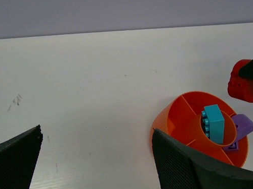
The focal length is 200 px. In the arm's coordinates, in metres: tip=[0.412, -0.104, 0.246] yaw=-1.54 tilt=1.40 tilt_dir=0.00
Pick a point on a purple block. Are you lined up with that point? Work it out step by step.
Purple block: pixel (245, 124)
Going straight down, the gripper lands at: (83, 181)
Error right in the picture ≈ 0.250 m
Error up in the picture ≈ 0.075 m
Picture right, in the arm's axes = (cos(yaw), sin(yaw)) = (cos(-1.54), sin(-1.54)) = (0.031, -1.000)
Picture up, in the arm's axes = (-sin(yaw), cos(yaw)) = (1.000, 0.031)
Move = error right × picture right + error up × picture up = 0.250 × (0.031, -1.000) + 0.075 × (1.000, 0.031) = (0.083, -0.248) m
New position = tip + move = (0.412, -0.104) + (0.083, -0.248) = (0.495, -0.352) m
Length of the move = √(0.083² + (-0.248)²) = 0.262 m
Lined up (within 0.02 m)? 0.262 ≥ 0.02, so no
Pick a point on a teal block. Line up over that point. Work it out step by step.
Teal block: pixel (215, 123)
Going straight down, the gripper lands at: (83, 181)
Error right in the picture ≈ 0.176 m
Error up in the picture ≈ 0.061 m
Picture right, in the arm's axes = (cos(yaw), sin(yaw)) = (cos(-1.54), sin(-1.54)) = (0.031, -1.000)
Picture up, in the arm's axes = (-sin(yaw), cos(yaw)) = (1.000, 0.031)
Move = error right × picture right + error up × picture up = 0.176 × (0.031, -1.000) + 0.061 × (1.000, 0.031) = (0.066, -0.174) m
New position = tip + move = (0.412, -0.104) + (0.066, -0.174) = (0.478, -0.278) m
Length of the move = √(0.066² + (-0.174)²) = 0.186 m
Already lined up (within 0.02 m)? 0.186 ≥ 0.02, so no
